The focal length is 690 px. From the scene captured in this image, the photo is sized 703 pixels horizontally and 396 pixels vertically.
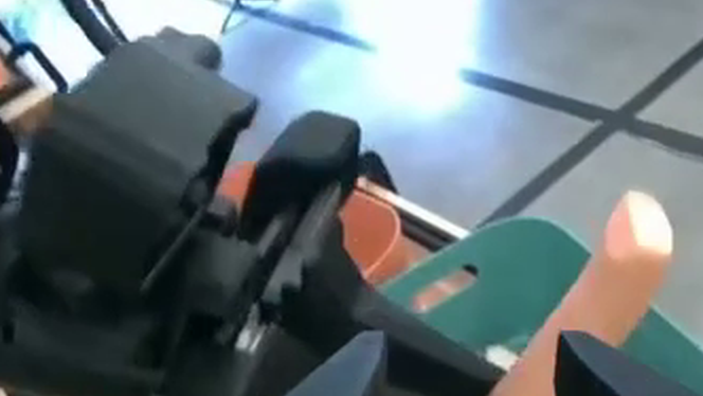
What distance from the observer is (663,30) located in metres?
2.458

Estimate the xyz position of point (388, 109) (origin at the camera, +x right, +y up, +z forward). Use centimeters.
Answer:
(15.8, 35.4, 282.1)

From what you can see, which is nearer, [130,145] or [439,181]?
[130,145]

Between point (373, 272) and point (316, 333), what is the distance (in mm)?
344

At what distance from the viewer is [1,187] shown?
0.660 ft

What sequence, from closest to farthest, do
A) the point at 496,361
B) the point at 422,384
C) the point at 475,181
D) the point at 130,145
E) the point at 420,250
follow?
the point at 130,145 → the point at 422,384 → the point at 496,361 → the point at 420,250 → the point at 475,181

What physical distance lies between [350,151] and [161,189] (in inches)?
4.07

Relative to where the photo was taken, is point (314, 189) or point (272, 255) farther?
point (314, 189)

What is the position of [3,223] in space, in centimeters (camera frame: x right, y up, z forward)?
(-9.1, -0.7, 19.2)

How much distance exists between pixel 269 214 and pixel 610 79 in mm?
2350

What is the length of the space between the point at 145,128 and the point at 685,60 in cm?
245.8

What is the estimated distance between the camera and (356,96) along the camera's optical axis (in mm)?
3014

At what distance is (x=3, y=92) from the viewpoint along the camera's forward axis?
5.686 ft

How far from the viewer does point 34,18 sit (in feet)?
13.123

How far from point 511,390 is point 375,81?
2931 millimetres

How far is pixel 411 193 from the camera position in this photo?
7.562ft

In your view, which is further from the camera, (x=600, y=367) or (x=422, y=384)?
(x=422, y=384)

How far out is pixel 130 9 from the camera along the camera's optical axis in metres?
4.611

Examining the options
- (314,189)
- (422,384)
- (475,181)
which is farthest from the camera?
(475,181)

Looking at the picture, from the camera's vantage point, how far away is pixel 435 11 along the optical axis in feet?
11.126

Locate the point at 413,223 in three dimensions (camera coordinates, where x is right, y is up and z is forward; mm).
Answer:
(68, -27, 728)

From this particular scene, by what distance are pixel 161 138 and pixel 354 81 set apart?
302.6 cm

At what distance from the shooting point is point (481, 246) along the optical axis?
0.534 metres
